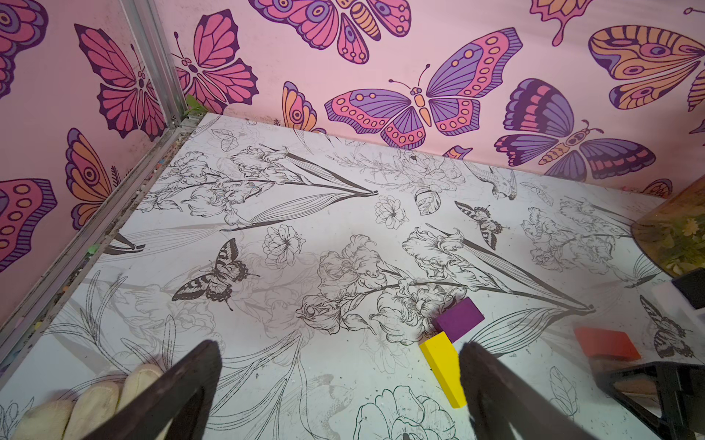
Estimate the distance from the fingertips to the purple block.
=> 25.4 centimetres
